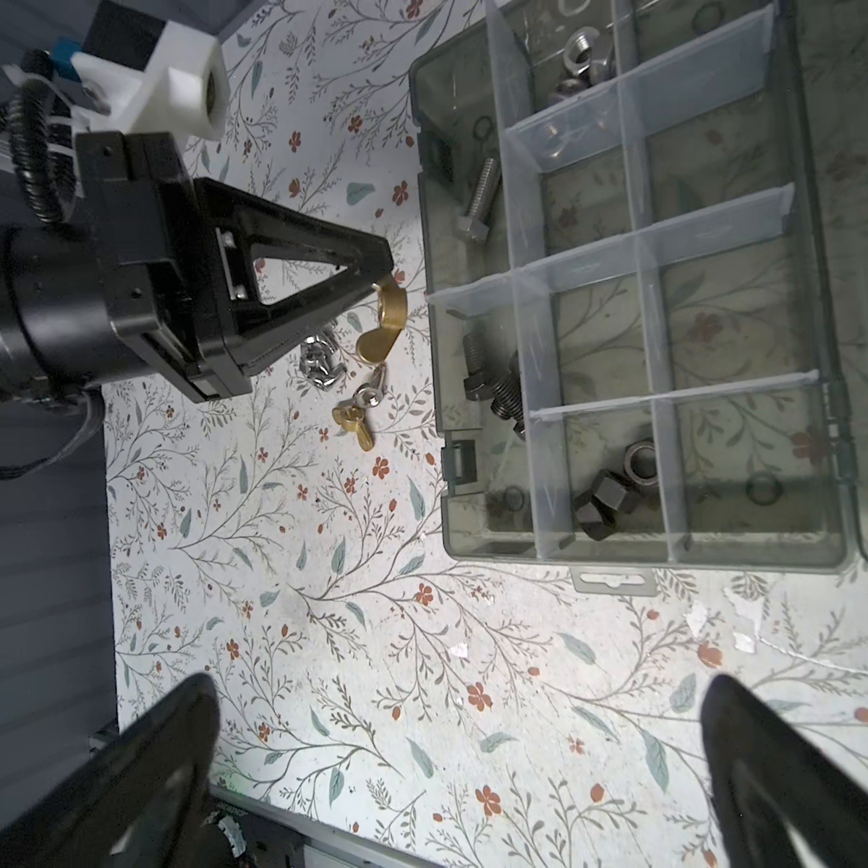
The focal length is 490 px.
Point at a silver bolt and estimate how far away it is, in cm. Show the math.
Location: (479, 200)
Edges: (470, 239), (489, 156)
Apparent span = sqrt((489 - 470)^2 + (239 - 156)^2) = 85 px
Actual span: about 5.4 cm
Distance from the camera = focal length * actual span / apparent span = 490 * 5.4 / 85 = 31.1 cm
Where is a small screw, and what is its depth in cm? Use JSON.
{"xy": [372, 388], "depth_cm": 37.9}
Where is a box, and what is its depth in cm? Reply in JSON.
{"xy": [430, 189], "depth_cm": 31.0}
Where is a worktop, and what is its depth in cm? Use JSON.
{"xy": [393, 677], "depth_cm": 37.5}
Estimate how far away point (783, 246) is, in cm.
24.8
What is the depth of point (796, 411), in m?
0.243
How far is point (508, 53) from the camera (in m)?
0.285
